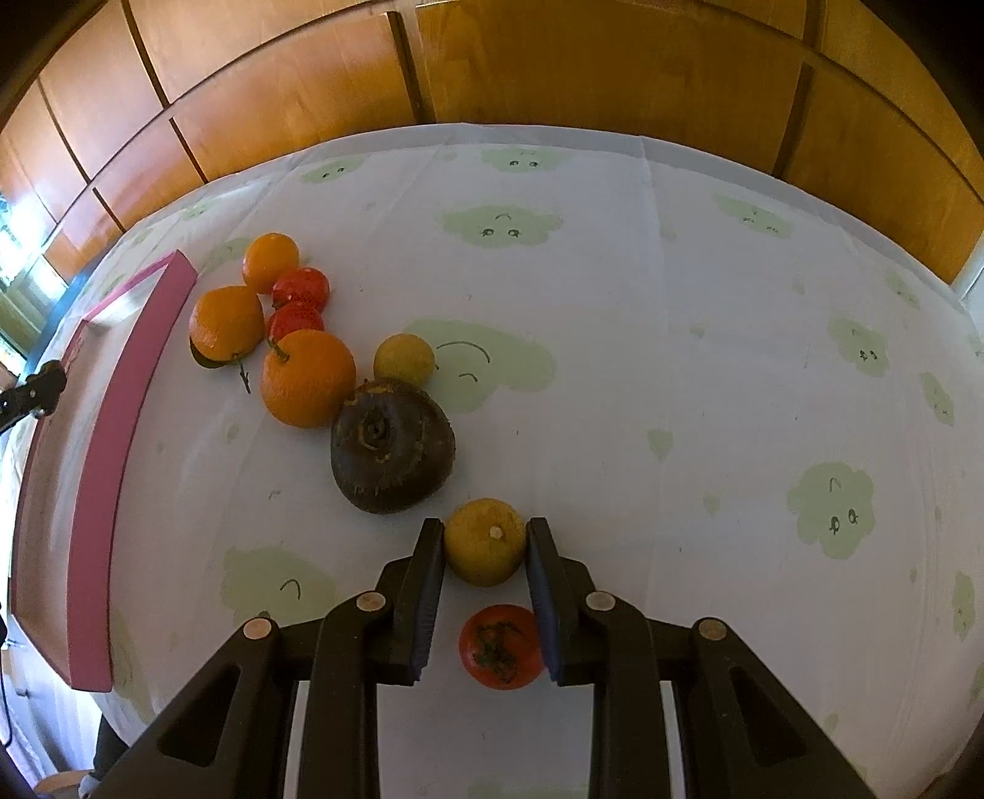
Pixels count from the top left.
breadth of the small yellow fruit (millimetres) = 24
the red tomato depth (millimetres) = 91
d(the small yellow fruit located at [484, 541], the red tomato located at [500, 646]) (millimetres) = 31
